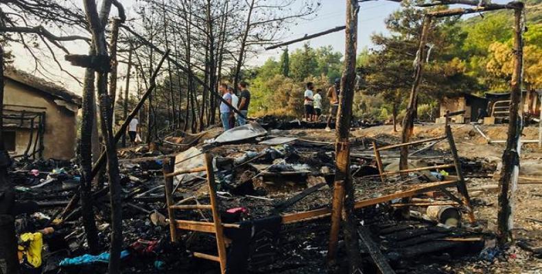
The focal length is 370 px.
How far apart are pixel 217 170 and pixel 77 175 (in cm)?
368

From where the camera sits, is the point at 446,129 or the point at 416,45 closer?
the point at 446,129

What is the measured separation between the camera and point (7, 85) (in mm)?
13750

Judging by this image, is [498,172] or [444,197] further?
[498,172]

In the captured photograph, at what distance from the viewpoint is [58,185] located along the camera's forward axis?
7.61m

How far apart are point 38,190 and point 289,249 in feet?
18.1

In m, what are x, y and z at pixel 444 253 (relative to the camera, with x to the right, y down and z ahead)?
(1.96, 1.31, 4.15)

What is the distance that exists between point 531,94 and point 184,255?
2849cm

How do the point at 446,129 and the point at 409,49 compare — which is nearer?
the point at 446,129

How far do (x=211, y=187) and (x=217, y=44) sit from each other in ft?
55.6

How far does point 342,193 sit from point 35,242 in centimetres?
283

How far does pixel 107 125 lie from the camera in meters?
2.90

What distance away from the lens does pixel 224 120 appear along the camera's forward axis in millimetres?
11516

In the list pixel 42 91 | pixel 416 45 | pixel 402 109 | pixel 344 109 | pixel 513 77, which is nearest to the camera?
pixel 344 109

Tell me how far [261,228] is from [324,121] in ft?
40.4

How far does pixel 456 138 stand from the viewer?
13750 millimetres

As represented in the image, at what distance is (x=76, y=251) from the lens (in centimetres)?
404

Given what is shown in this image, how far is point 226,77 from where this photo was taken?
2195 cm

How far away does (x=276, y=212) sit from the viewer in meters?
4.73

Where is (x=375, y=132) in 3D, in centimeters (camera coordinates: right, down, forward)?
(416, -18, 1466)

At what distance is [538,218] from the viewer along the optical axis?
539 cm

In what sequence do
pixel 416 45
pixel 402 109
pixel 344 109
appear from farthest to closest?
pixel 402 109 → pixel 416 45 → pixel 344 109

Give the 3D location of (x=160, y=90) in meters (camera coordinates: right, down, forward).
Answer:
(-8.39, -3.53, 28.11)
